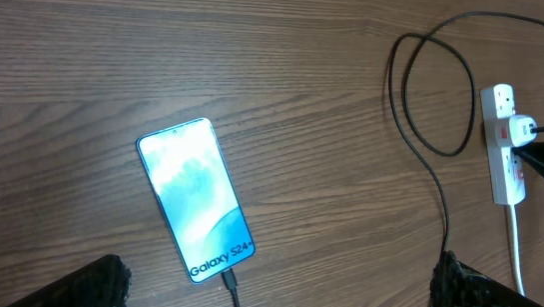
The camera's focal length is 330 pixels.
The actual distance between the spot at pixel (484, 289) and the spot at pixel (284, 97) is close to 33 centimetres.
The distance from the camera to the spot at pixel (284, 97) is 39 centimetres.
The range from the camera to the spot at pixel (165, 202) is 32 centimetres.
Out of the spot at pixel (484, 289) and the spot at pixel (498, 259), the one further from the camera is the spot at pixel (498, 259).
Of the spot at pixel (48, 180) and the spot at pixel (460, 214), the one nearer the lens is the spot at pixel (48, 180).
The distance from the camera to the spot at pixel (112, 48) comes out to 32 centimetres.
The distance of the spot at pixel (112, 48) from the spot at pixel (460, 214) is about 54 centimetres.
